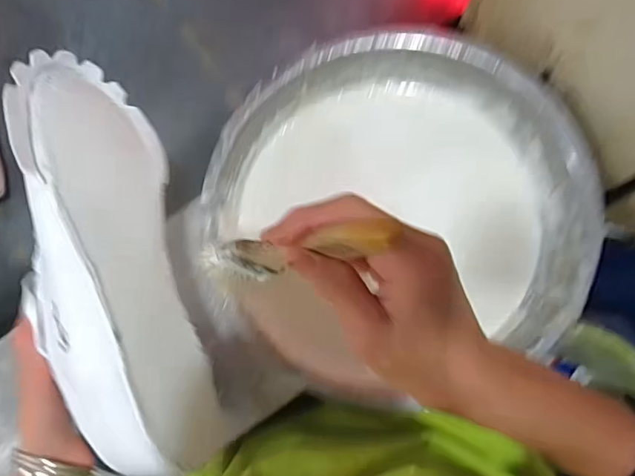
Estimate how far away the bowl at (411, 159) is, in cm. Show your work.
Endpoints: (202, 214), (605, 214)
Real size ~ 39.1 cm
Size in pixels = 605 - 202 = 403 px
Focal length ~ 480 px
Distance = focal length * real size / size in pixels = 480 * 39.1 / 403 = 46.6 cm
